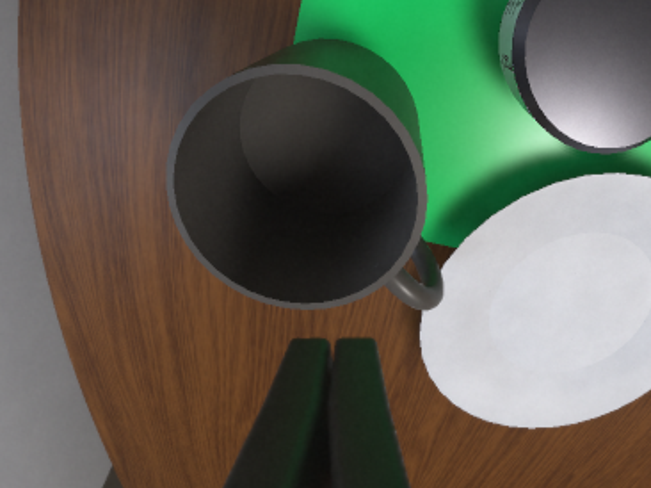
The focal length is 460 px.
Left or right of the claw is the mug at column 306, row 180?
A. left
B. right

A.

How far does the arm still need to advance before the fingertips are even with the can at column 598, row 50?
A. 107 mm
B. 156 mm

A.

In which lateral direction, left or right, does the plate at column 573, row 301 sit relative to the gripper?
A. right
B. left

A.

In the end effector's frame, where vertically is the can at column 598, row 50 compared with the gripper's line of pointing?
A. down 57 mm
B. up 57 mm

B.

The can at column 598, row 50, relative to the gripper: left side or right side?
A. right
B. left

A.

How much approach distance remains between the fingertips and the plate at column 573, row 301?
A. 146 mm
B. 557 mm
C. 228 mm
D. 356 mm

A.

Distance of point column 536, row 296 from the gripper fingertips?
A. 192 mm
B. 329 mm
C. 66 mm
D. 113 mm

A.

